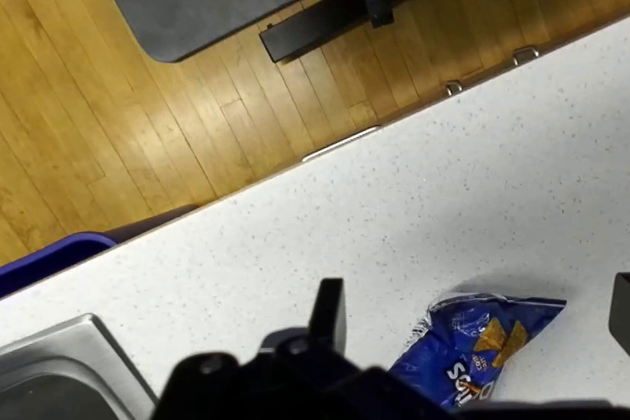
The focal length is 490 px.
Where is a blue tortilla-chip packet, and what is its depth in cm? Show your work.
Position in the image: (472, 349)
Edge pixels: (438, 301), (506, 361)
Span in pixels = √((506 - 438)² + (361 - 301)²) = 91 px
Actual span ≈ 7.4 cm
Depth = focal length · actual span / span in pixels = 490 · 7.4 / 91 = 39.8 cm
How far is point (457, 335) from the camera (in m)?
0.415
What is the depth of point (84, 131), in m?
1.254
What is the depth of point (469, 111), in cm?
42.2
